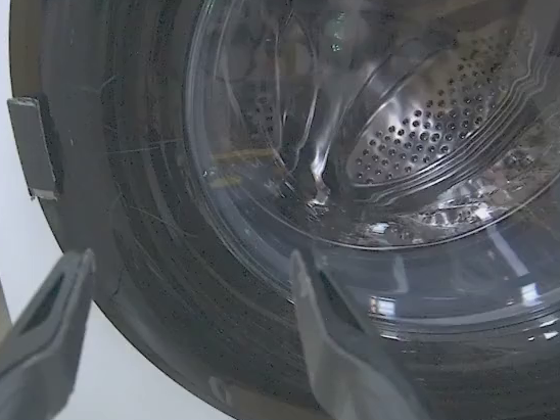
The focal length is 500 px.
Question: Determine whether the spot at 206,317 is positioned at a distance of less than 6.6 inches from the camera.
Answer: Nope.

Question: Is the spot at 504,288 at a shallower depth than the spot at 85,145?
Answer: Nope.

Question: Give the depth of the spot at 508,264 relative to the camera.
Answer: Approx. 14.6 inches.

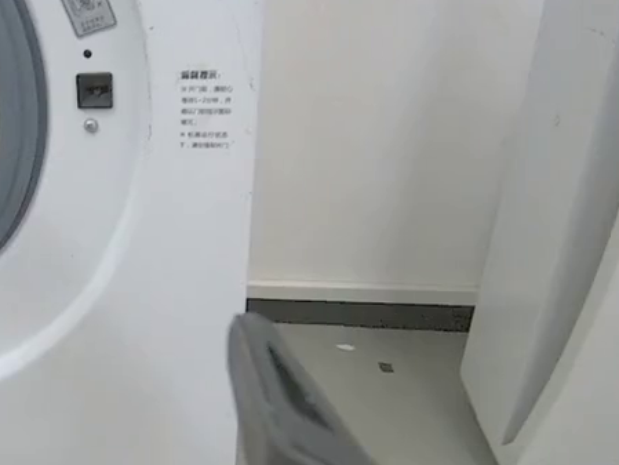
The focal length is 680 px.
Question: Determine whether the spot at 553,50 is positioned at a distance of less than 10 inches from the camera.
Answer: Nope.

Question: Is the spot at 266,416 at a shallower depth than the spot at 120,404?
Answer: Yep.

Question: Give the depth of the spot at 207,399 relative to the camera.
Answer: Approx. 19.3 inches.

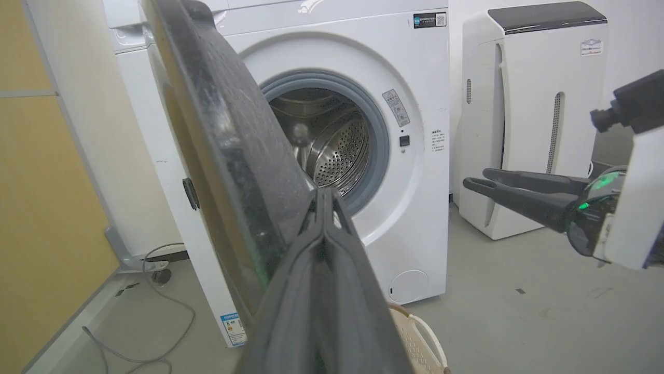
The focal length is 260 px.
Question: Determine whether the spot at 120,43 is positioned at a distance of less than 37 inches from the camera.
Answer: Yep.

Question: Is the spot at 70,73 at a shallower depth than the spot at 225,19?
Answer: Nope.

Question: Give the depth of the spot at 526,142 relative to the camera.
Answer: Approx. 29.5 inches.

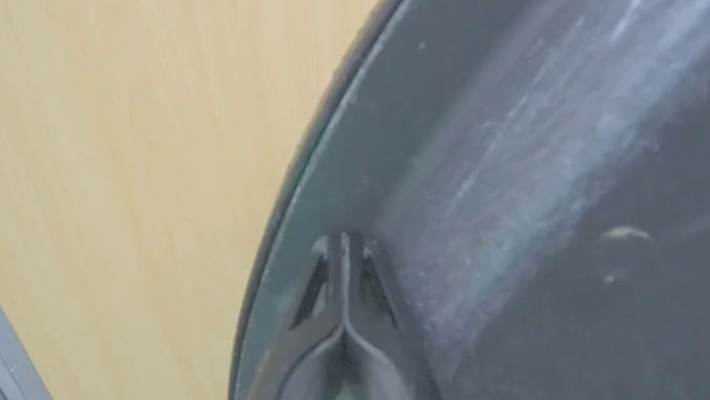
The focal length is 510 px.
Question: Determine whether the spot at 278,43 is positioned at a distance of less than 10 inches from the camera.
Answer: Nope.

Question: Is the spot at 122,360 at a shallower depth than the spot at 122,2?
Answer: Nope.

Question: Give the depth of the spot at 172,265 relative to the camera.
Answer: Approx. 20.9 inches.

